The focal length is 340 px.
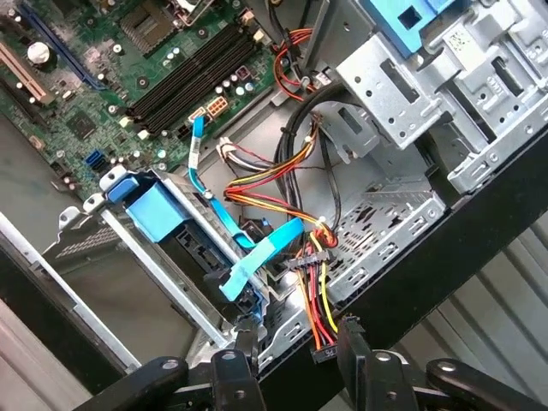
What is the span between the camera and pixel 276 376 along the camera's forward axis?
0.18m

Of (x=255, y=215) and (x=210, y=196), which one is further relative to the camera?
(x=255, y=215)

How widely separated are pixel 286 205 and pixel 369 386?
199 millimetres

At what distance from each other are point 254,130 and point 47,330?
24.3cm

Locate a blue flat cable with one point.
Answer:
[256, 257]

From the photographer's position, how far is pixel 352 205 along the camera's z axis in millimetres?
350

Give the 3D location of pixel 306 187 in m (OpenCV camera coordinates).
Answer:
(0.033, -0.022, 0.350)

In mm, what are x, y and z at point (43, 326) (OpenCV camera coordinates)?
(-121, 62, 176)

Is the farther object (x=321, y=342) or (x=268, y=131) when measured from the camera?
(x=268, y=131)

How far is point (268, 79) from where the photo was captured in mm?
332

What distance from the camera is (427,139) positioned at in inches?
8.27

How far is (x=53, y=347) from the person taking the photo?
0.18 m

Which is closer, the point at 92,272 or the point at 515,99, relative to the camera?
the point at 515,99

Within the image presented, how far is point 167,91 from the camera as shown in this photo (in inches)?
12.63

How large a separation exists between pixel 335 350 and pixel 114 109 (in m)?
0.29

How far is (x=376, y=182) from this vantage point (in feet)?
1.16

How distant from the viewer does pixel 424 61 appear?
193mm

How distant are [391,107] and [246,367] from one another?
16.0 cm
